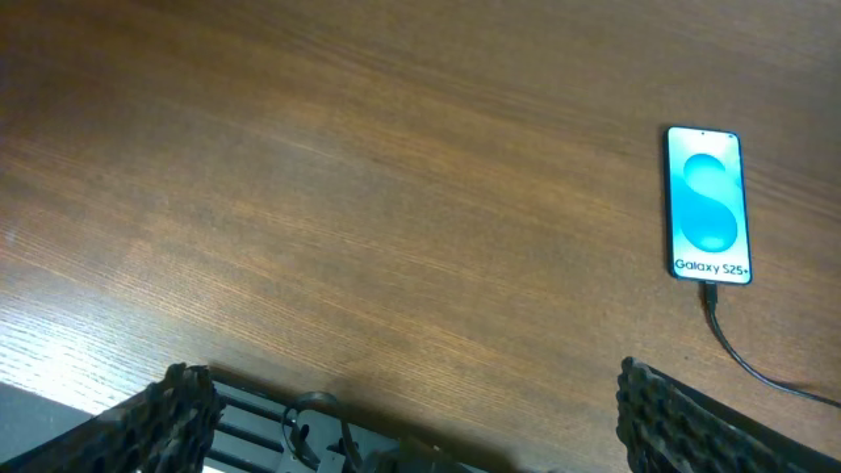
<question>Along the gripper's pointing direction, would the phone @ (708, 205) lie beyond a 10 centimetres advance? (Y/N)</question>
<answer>Y.</answer>
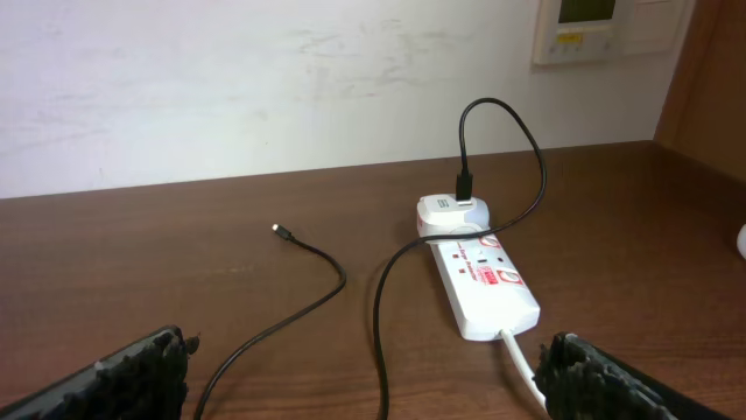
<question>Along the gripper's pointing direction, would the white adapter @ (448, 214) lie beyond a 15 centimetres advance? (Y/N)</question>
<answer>Y.</answer>
